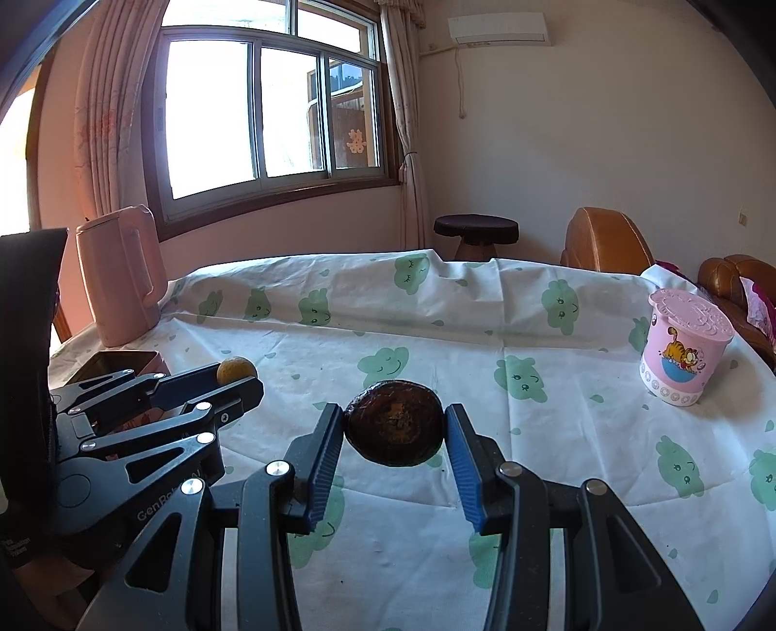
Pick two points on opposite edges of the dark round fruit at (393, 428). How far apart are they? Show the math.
Actual size ≈ 3.6 cm
Endpoints: (393, 380), (393, 466)
Apparent size = 466 − 380 = 86 px
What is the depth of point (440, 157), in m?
2.116
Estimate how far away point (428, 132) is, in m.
2.048
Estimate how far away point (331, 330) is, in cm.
33.6
